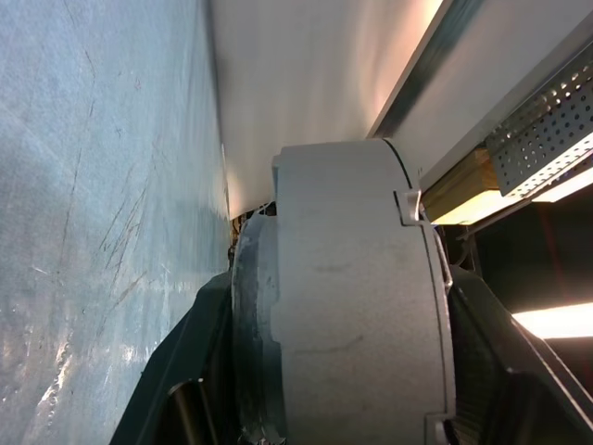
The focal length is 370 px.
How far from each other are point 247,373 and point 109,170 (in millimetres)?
147

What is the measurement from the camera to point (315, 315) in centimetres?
6.5

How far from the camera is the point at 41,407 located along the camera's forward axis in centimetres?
11.8

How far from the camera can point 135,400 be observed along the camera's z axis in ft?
0.20

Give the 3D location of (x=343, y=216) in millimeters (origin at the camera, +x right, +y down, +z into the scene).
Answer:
(9, -2, 73)

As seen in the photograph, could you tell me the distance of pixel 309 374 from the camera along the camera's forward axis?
6.3 centimetres

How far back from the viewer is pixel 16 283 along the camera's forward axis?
10.5 centimetres

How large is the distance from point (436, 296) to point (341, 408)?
0.03 m

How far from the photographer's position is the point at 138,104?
0.23m

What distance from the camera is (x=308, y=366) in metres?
0.06

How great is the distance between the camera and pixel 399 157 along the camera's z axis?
0.273 feet

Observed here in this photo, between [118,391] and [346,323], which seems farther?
[118,391]

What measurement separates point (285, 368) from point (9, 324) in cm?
8.8

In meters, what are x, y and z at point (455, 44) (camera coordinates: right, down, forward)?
(0.365, -0.423, 0.833)

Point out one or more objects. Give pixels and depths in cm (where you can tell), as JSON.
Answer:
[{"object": "perforated metal rail", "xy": [542, 129]}, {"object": "motor housing", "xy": [357, 305], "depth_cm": 6.6}, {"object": "white wall", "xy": [296, 75], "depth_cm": 81.3}, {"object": "blue table cover", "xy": [101, 204], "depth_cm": 17.0}]

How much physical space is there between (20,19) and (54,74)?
0.82 inches

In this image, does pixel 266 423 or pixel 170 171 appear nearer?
pixel 266 423

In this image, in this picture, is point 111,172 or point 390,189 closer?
point 390,189
